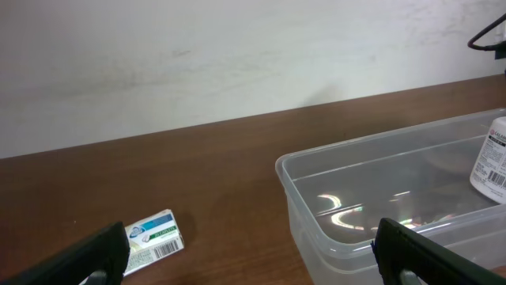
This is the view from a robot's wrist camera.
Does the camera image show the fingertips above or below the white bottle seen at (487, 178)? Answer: below
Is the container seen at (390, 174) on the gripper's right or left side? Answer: right
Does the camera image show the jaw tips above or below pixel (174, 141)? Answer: below
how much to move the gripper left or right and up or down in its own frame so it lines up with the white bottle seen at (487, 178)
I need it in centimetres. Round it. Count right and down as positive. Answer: [29, 11]
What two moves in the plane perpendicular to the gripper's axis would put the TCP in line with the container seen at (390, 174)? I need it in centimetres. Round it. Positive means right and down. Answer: [17, 11]
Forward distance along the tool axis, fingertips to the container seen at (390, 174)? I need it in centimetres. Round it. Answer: 20
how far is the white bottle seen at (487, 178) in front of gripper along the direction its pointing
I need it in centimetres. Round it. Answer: 20
